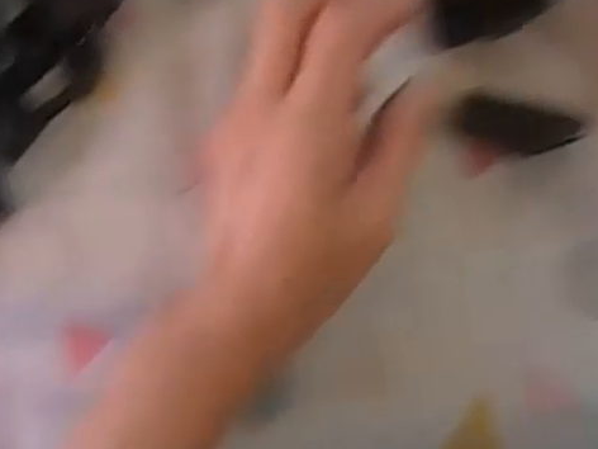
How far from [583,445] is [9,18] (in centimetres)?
30.6

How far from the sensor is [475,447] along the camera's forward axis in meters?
0.348

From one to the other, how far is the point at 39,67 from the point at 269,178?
141mm

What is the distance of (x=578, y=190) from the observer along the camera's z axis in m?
0.349

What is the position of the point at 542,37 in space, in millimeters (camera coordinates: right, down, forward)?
(98, -75, 355)

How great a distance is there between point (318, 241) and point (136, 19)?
0.141 metres

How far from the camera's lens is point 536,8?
1.163ft

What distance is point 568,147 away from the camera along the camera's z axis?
34.8 cm

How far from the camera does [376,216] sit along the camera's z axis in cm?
31.5

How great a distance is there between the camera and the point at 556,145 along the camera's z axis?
0.347 meters

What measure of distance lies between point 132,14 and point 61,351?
0.151m

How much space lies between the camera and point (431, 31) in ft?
1.148

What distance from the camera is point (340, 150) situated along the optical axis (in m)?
0.306

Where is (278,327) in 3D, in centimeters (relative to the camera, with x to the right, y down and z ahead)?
(-0.8, 3.9, 31.5)

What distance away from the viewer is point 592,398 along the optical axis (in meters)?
0.349

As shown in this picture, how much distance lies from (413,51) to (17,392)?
0.222 metres

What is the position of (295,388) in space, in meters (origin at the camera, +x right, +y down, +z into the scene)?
(-0.001, 0.068, 0.344)
